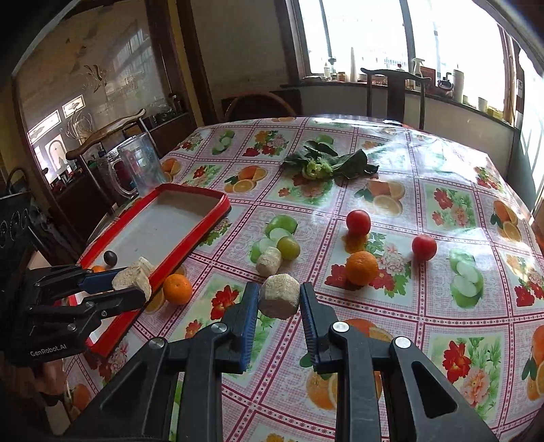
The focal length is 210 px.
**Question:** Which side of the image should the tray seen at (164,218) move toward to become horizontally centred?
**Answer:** Right.

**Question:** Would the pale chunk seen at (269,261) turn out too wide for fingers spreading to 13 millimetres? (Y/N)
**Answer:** Y.

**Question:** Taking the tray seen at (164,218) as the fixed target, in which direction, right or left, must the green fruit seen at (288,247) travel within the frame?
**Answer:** Left.

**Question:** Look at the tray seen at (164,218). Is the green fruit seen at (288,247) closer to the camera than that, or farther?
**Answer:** Closer.

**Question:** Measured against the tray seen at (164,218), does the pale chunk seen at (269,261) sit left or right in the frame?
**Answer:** Right.

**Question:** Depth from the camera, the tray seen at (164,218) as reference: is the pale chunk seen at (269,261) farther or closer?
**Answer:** Closer.

